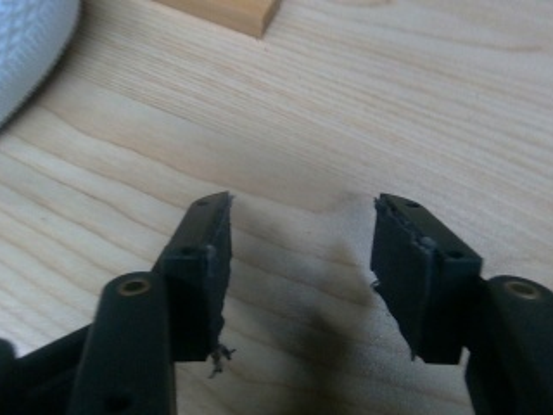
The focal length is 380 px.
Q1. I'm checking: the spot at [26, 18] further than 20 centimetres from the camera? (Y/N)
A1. N

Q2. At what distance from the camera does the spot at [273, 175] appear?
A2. 5.0 inches

